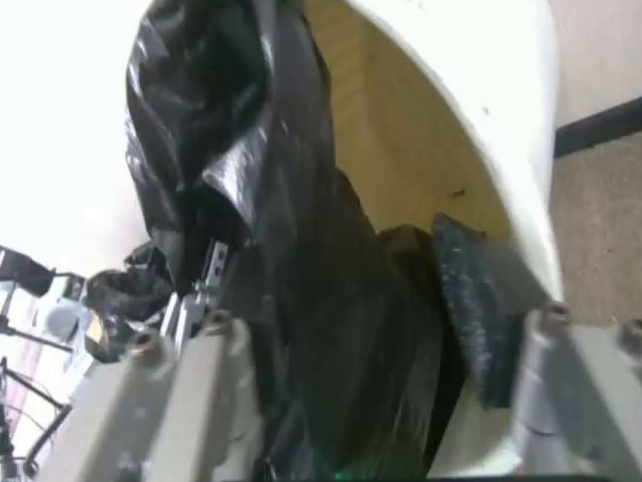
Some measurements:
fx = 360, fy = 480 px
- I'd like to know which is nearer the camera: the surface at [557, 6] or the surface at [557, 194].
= surface at [557, 6]
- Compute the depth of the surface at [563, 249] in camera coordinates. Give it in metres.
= 0.61
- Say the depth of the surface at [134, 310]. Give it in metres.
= 0.73
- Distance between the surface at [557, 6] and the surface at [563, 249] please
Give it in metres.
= 0.32
